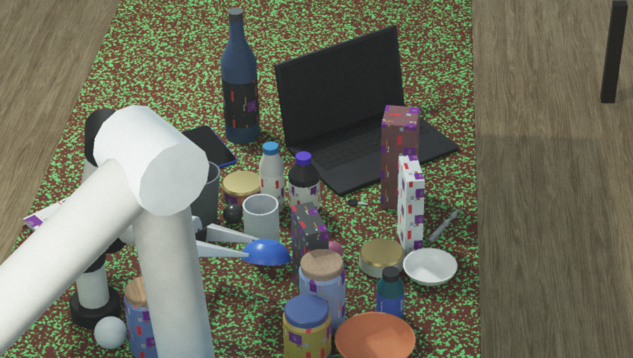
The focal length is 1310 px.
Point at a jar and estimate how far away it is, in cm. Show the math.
Position in the image: (307, 327)
Edges: (283, 325), (330, 325)
Size in pixels = 330 - 283 = 47 px
Actual size ≈ 7.9 cm
Distance from the camera = focal length * actual size / size in pixels = 1310 * 7.9 / 47 = 220.2 cm
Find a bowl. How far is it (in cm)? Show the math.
Position in the image: (266, 253)
Edges: (244, 252), (288, 252)
Size in pixels = 288 - 244 = 44 px
Actual size ≈ 7.8 cm
Distance from the camera = focal length * actual size / size in pixels = 1310 * 7.8 / 44 = 232.2 cm
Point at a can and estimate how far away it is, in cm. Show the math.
Position in the image: (239, 186)
Edges: (222, 189), (259, 187)
Size in pixels = sqrt((259 - 222)^2 + (189 - 187)^2) = 37 px
Actual size ≈ 7.5 cm
Distance from the camera = focal length * actual size / size in pixels = 1310 * 7.5 / 37 = 265.5 cm
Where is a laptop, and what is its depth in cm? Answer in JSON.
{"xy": [348, 109], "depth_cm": 283.4}
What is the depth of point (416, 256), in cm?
246.4
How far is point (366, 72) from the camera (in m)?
2.83
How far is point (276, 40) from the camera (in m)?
3.17
